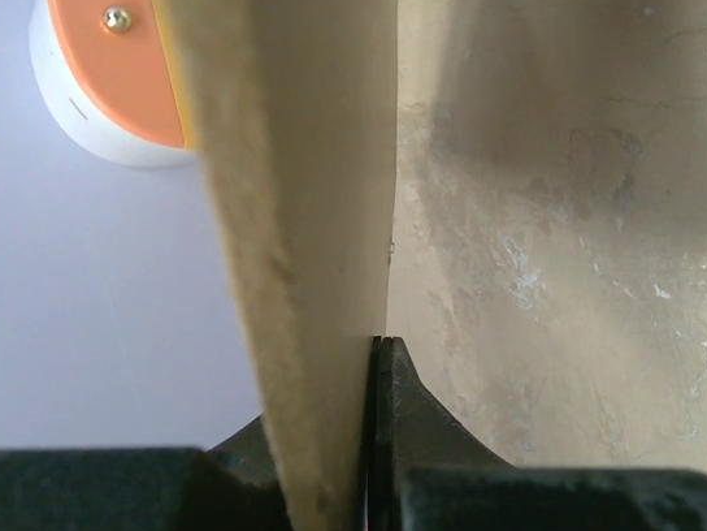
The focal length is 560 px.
In the depth comparison of the surface at (82, 393) and the surface at (491, 83), the closer one is the surface at (491, 83).
The surface at (196, 428) lies at roughly 70.2 cm from the camera.
The range from the camera to the surface at (599, 389) is 44.6 cm.
The distance from the camera to the surface at (92, 68) comes out to 47.7 cm.
The distance from the camera to the surface at (66, 221) comes out to 61.9 cm.
